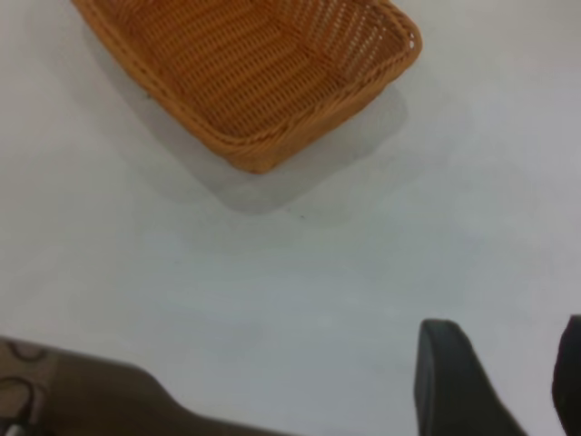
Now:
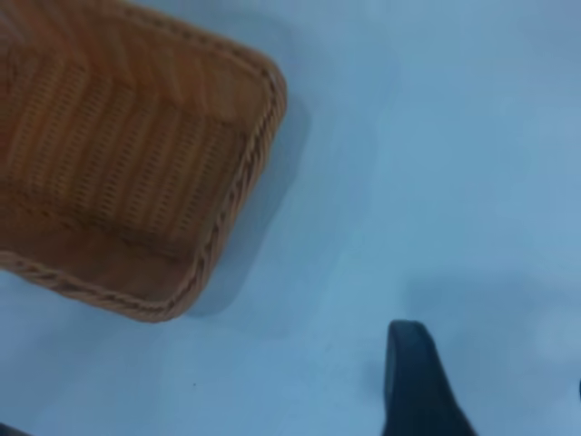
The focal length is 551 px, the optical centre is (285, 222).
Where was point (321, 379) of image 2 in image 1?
[298, 243]
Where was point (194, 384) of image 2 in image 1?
[175, 262]
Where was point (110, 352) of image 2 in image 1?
[85, 243]
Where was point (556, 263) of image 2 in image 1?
[480, 136]
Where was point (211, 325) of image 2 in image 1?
[190, 209]
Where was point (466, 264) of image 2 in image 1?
[411, 142]
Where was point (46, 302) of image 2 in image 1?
[17, 204]
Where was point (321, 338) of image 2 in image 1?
[295, 210]
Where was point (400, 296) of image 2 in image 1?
[360, 171]
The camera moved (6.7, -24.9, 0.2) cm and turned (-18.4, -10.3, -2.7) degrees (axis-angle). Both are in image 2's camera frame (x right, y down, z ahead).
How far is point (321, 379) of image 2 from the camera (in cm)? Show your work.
In image 1: (298, 243)
Lens distortion: small
Corrected for the turn = (298, 243) rotated by (18.4, 10.3, 2.7) degrees = (405, 63)
Disparity in y = 63 − 379 = -316 px
Pixels from centre = 63 − 222 = -159 px
Depth = (focal length × move down − pixels from centre × move ahead) ÷ disparity = (551 × (-24.9) − (-159) × 0.2) ÷ (-316) = (-13719.9 − (-31.8)) ÷ (-316) = -13688.1 ÷ (-316) = 43.3 cm
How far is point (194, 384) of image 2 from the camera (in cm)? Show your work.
In image 1: (175, 262)
Lens distortion: small
Corrected for the turn = (175, 262) rotated by (18.4, 10.3, 2.7) degrees = (277, 80)
Disparity in y = 80 − 384 = -304 px
Pixels from centre = 80 − 222 = -142 px
Depth = (focal length × move down − pixels from centre × move ahead) ÷ disparity = (551 × (-24.9) − (-142) × 0.2) ÷ (-304) = (-13719.9 − (-28.4)) ÷ (-304) = -13691.5 ÷ (-304) = 45.0 cm
